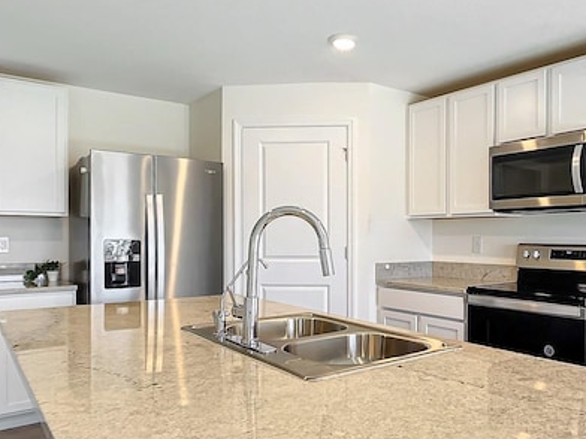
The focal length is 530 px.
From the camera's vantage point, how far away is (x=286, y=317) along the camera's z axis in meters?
1.95

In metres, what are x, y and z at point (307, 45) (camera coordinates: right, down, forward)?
(0.09, -0.97, 2.99)

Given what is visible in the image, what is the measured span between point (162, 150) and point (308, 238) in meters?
1.52

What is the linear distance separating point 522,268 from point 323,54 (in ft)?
6.01

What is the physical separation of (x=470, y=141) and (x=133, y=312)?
229 centimetres

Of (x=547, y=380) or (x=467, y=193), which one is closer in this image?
(x=547, y=380)

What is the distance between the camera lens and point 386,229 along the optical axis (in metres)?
3.75

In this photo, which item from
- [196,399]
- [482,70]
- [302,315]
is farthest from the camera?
[482,70]

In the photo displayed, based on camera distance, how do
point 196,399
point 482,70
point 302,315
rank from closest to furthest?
point 196,399 < point 302,315 < point 482,70

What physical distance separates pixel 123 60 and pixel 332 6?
4.98 ft

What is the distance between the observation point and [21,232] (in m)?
3.83

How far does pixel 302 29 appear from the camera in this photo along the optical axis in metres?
2.76

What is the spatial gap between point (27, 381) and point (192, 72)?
8.80 feet

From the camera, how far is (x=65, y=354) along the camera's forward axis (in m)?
1.45

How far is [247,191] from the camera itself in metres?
3.77

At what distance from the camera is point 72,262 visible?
3872 millimetres

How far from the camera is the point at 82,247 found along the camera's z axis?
357 cm

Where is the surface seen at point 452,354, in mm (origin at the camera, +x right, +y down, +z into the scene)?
(420, 356, 1342)

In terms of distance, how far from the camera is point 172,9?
261 centimetres

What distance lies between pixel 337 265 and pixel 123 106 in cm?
205

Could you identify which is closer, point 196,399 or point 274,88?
point 196,399

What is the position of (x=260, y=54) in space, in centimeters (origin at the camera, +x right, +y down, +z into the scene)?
(-17, -96, 317)

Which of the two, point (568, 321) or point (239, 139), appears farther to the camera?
point (239, 139)
